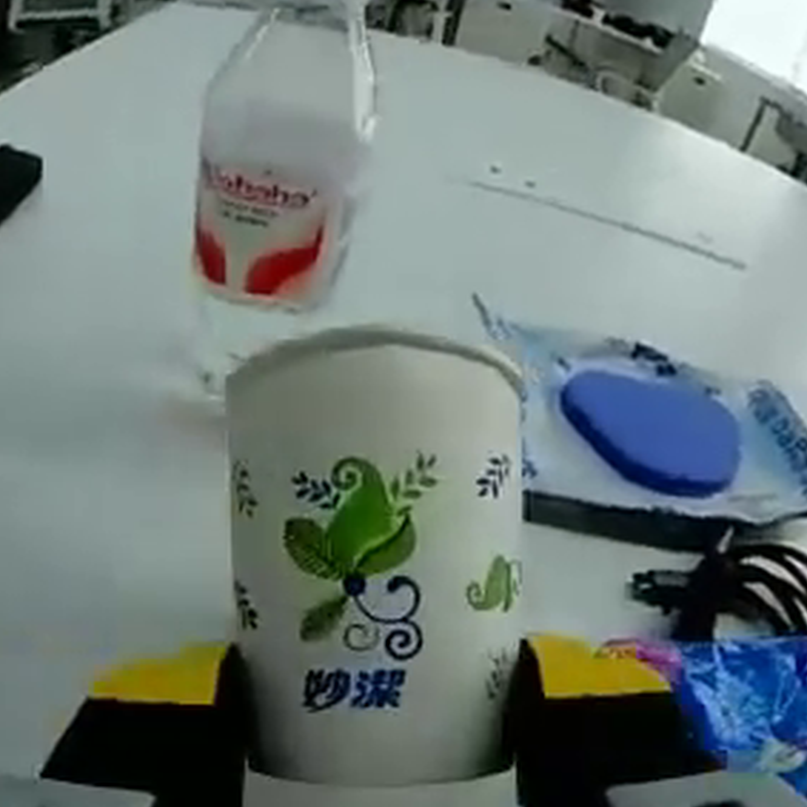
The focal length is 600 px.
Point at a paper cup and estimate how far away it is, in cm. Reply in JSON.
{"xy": [372, 434], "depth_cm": 9.8}
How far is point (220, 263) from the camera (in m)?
0.184
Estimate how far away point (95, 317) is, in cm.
25.9
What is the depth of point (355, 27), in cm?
15.1
